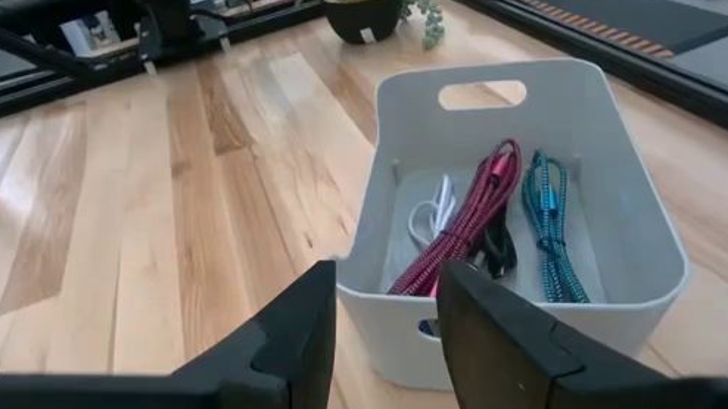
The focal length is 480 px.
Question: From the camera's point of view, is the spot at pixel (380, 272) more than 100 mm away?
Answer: yes

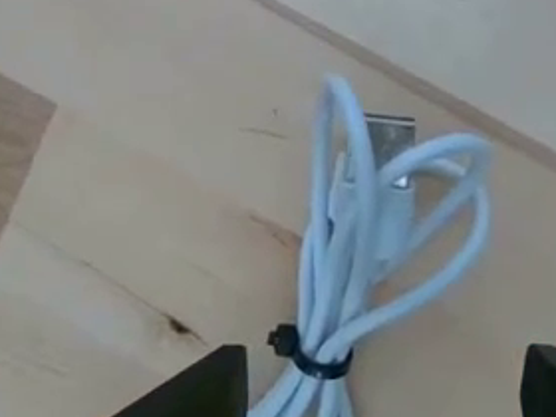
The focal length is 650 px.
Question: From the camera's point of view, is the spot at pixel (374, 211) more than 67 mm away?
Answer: yes

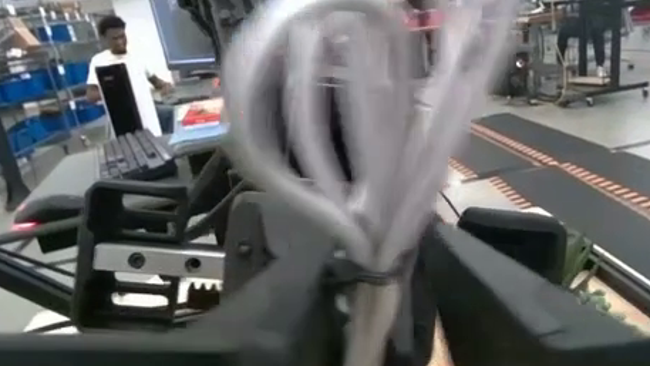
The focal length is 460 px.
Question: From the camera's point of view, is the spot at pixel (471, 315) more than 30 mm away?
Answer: yes

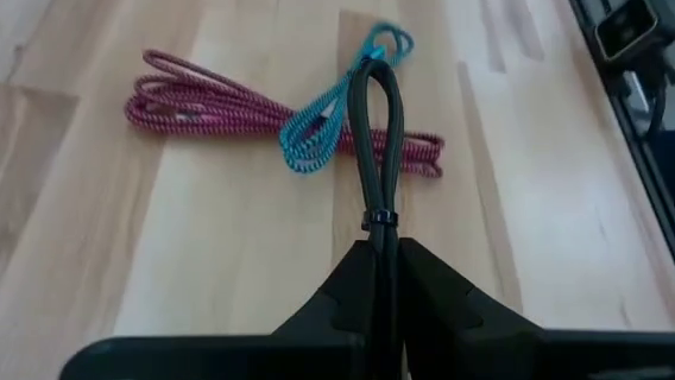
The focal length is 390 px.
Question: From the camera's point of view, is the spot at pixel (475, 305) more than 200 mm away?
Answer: no

